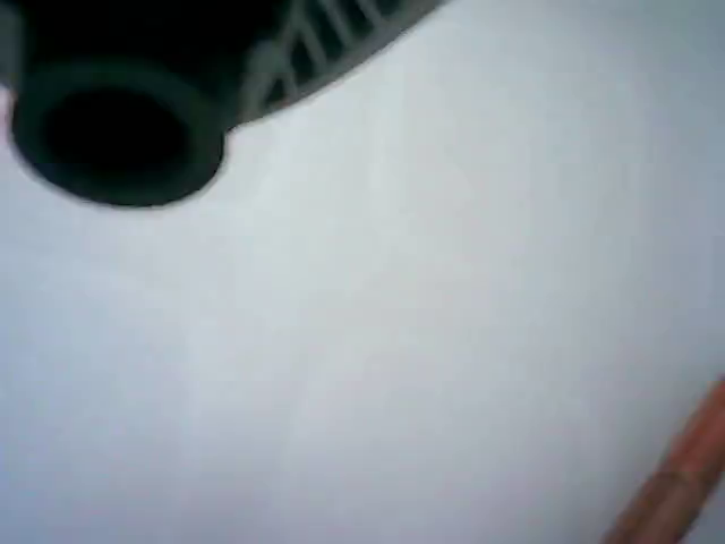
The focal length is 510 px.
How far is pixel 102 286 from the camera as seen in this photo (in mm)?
215

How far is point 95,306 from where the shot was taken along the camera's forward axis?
8.57 inches

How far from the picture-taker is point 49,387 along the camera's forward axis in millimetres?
228

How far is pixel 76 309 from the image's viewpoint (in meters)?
0.218

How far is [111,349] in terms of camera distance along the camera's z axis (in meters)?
0.224

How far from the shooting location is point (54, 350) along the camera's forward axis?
0.732 ft

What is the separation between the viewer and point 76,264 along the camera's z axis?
211 millimetres

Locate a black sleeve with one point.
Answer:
(113, 136)

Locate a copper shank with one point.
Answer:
[680, 475]

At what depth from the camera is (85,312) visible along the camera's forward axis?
21.8cm
